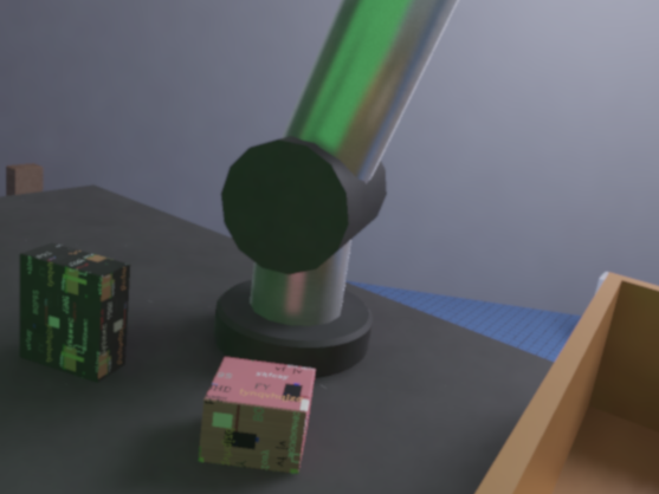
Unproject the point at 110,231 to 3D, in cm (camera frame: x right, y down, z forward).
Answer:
(-27.0, -2.1, 80.5)

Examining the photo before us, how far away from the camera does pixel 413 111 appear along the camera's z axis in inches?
108.65

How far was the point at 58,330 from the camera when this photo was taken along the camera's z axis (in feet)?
1.617

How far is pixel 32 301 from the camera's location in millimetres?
494

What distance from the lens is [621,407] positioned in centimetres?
51.8

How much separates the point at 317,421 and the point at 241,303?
0.141 meters

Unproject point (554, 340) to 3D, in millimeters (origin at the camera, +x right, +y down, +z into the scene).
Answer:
(975, 408, 2684)

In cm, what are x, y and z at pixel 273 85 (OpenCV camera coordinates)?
(-24.7, -72.2, 278.8)

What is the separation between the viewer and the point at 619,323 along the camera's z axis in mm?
504

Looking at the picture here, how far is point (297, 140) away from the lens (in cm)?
48.9

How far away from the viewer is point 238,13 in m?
2.705

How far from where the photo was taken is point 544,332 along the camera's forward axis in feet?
9.032

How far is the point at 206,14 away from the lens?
272.1 centimetres

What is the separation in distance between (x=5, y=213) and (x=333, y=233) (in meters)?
0.526
